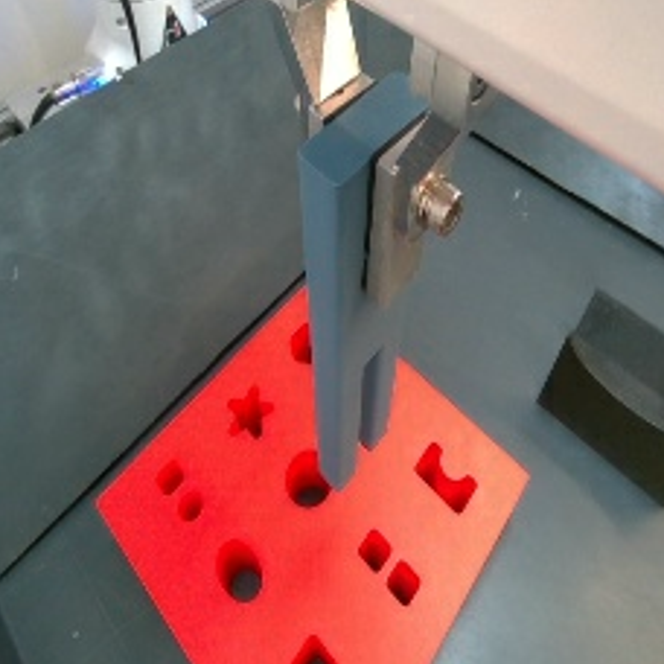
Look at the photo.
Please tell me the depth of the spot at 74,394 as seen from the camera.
Depth: 38.1 cm.

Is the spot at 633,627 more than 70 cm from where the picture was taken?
Nope

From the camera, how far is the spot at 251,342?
Estimated at 40.2 cm.

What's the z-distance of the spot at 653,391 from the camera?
Maybe 41.8 cm.

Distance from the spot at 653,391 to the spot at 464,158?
roughly 30.9 cm

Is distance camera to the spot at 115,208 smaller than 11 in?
Nope

